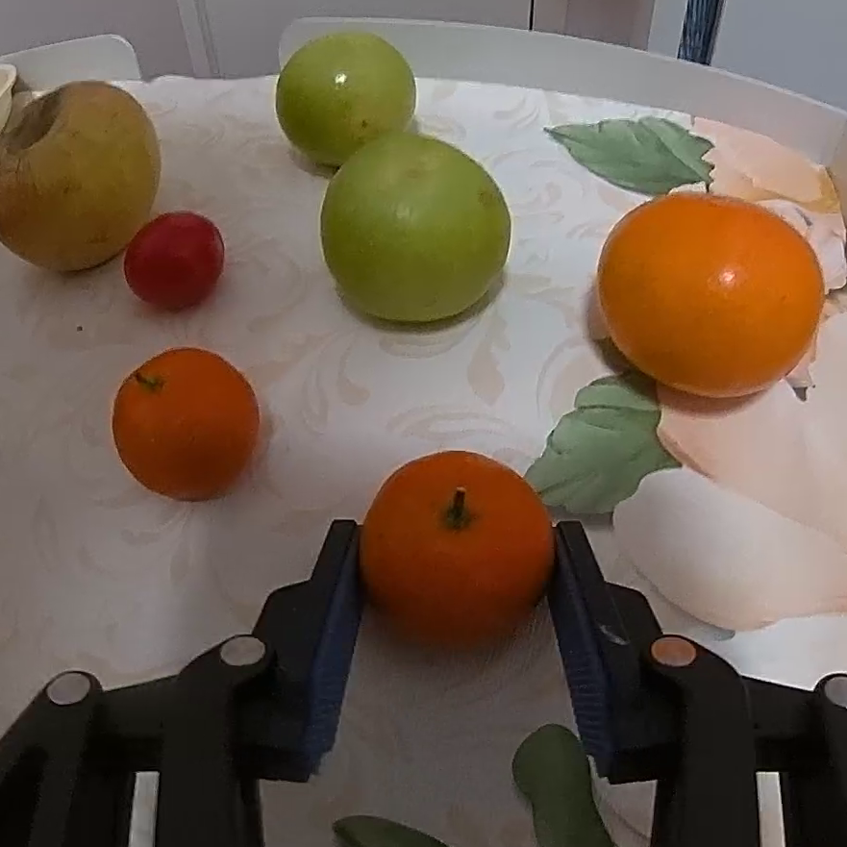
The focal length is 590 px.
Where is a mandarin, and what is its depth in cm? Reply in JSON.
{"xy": [458, 549], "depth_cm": 10.0}
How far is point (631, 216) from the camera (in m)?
0.141
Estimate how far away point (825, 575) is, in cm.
11.6
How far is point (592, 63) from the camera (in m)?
0.215
